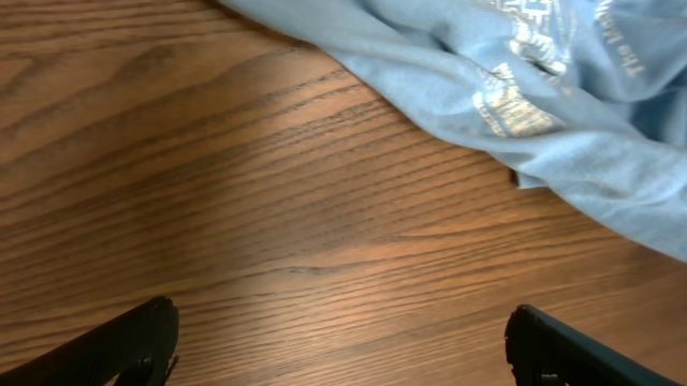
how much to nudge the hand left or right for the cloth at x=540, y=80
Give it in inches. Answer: 4.2 inches to the right or so.
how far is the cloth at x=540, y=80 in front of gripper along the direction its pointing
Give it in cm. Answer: 12.4 centimetres ahead.
